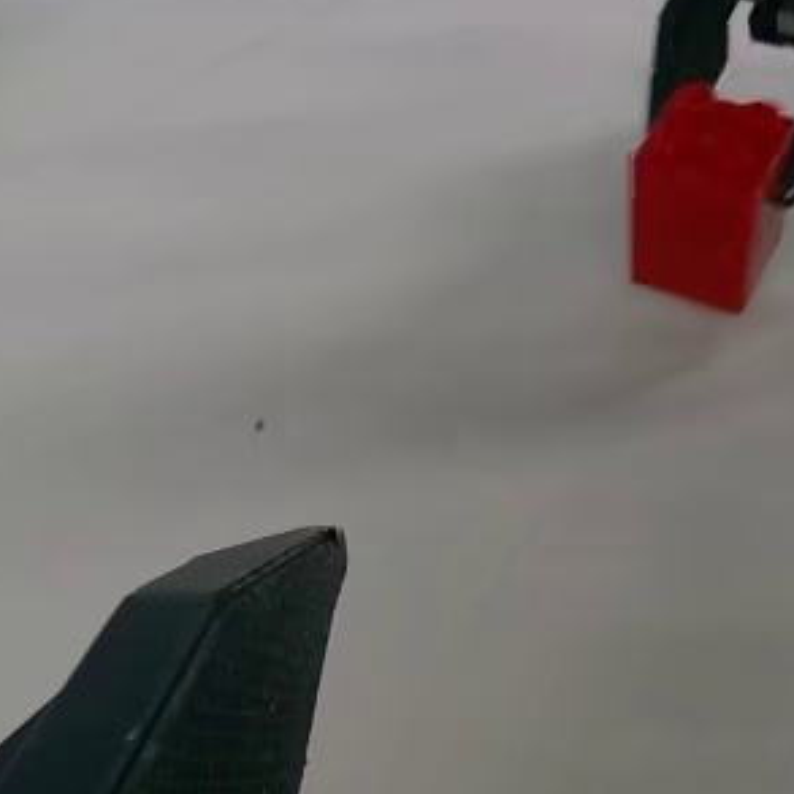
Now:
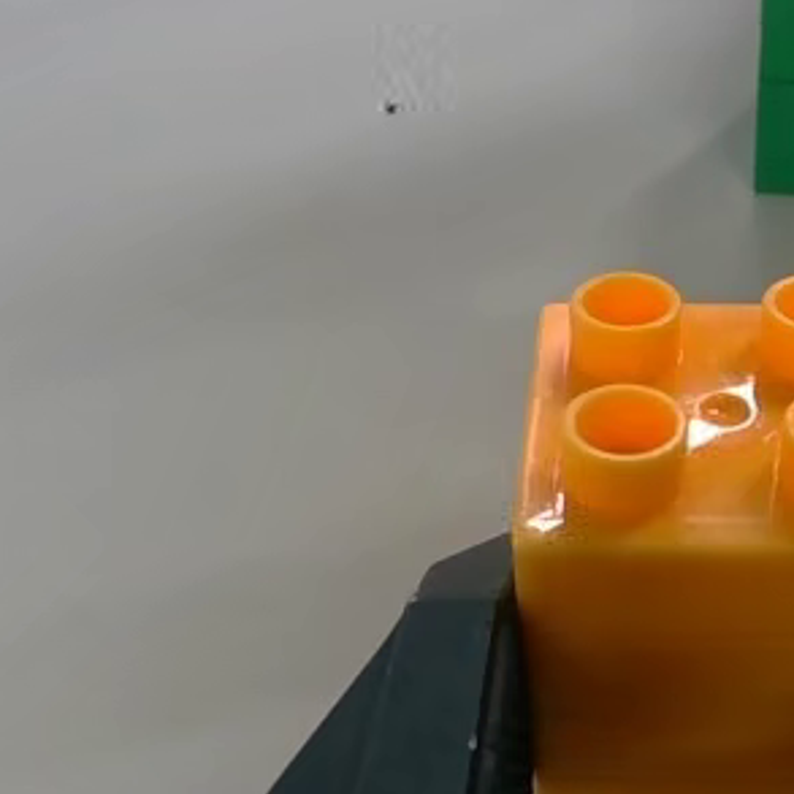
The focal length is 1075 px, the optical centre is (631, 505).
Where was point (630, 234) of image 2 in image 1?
[410, 533]
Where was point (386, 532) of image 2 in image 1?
hidden
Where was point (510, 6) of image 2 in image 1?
[435, 332]
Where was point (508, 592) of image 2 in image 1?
on the gripper
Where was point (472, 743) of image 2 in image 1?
on the gripper
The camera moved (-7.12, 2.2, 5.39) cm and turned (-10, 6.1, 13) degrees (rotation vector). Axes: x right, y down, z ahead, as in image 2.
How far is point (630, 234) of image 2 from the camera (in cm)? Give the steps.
In image 1: (410, 533)
Lens distortion: small
With the camera's turn undone = (410, 533) rotated by (10, -6.1, -13) degrees = (277, 408)
Parallax in x = 277 - 630 = -353 px
Pixels from centre = 277 - 631 = -354 px
Depth = (focal length * move right - pixels from centre * move ahead) / parallax = (1075 * (-7.12) - (-354) * 5.39) / (-353) = (-7654 - (-1908.06)) / (-353) = -5745.94 / (-353) = 16.3 cm
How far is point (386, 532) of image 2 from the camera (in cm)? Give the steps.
In image 1: hidden, so can't triangulate
Depth by eye ~ 12.6 cm
